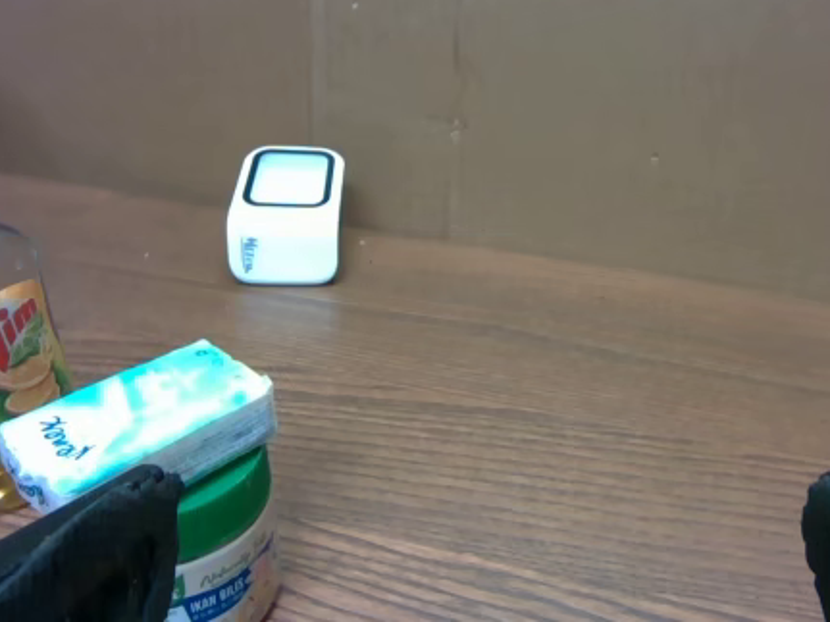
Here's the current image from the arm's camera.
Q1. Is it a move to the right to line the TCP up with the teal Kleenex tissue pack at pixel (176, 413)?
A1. No

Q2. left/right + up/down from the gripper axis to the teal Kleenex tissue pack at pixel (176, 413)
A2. Left 116 millimetres; down 63 millimetres

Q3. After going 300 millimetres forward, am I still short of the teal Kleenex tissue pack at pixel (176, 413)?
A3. No

